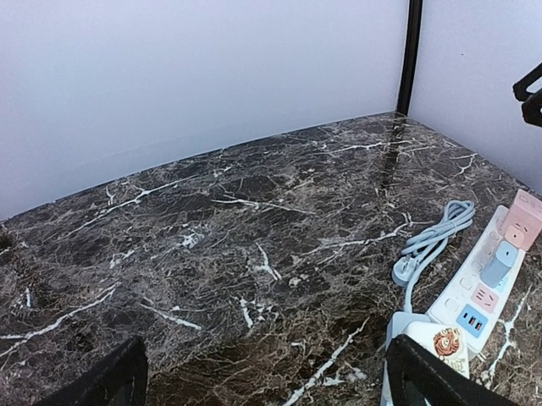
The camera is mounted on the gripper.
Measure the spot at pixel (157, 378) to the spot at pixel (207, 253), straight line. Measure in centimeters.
18.0 cm
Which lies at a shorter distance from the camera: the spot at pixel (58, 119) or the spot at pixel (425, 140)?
the spot at pixel (58, 119)
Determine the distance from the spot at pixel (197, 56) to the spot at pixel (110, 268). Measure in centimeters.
41.9 cm
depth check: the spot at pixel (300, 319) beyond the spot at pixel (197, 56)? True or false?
false
